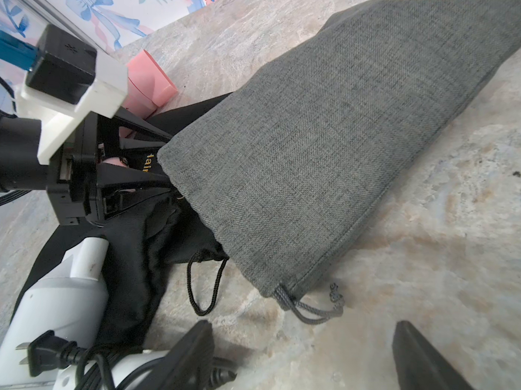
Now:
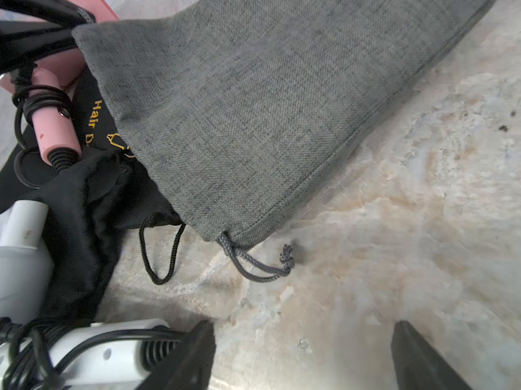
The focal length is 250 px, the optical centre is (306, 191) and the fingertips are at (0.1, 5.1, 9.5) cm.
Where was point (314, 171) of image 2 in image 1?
[354, 223]
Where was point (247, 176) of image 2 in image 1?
[297, 232]
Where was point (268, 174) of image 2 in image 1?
[315, 229]
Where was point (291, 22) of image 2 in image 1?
[320, 93]
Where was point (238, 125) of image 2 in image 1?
[288, 191]
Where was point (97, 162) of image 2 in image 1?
[154, 205]
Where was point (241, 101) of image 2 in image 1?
[288, 170]
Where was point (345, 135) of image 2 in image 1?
[378, 191]
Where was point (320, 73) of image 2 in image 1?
[352, 142]
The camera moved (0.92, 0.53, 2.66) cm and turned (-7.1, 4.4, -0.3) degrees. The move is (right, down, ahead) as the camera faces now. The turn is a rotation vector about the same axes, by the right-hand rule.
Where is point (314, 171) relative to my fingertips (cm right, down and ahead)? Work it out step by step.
In image 1: (354, 223)
Lens distortion: small, but non-square pixels can throw off triangulation
Depth ≈ 14.7 cm
Right of the camera = (x - centre x) * depth / focal length = (314 - 306) * 14.7 / 250 = 0.5 cm
Down from the camera = (y - centre y) * depth / focal length = (171 - 191) * 14.7 / 250 = -1.2 cm
Offset = (right, down, depth) - fingertips = (0.5, -1.2, 14.7) - (0.1, 5.1, 9.5) = (0.4, -6.3, 5.2) cm
If I closed now, would that point be between the fingertips? no
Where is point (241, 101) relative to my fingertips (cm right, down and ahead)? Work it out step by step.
In image 1: (288, 170)
Lens distortion: small, but non-square pixels can throw off triangulation
Depth ≈ 15.5 cm
Right of the camera ≈ -4.0 cm
Down from the camera ≈ -5.2 cm
Offset = (right, down, depth) - fingertips = (-4.0, -5.2, 15.5) - (0.1, 5.1, 9.5) = (-4.1, -10.3, 6.0) cm
If I closed now, would that point be between the fingertips? no
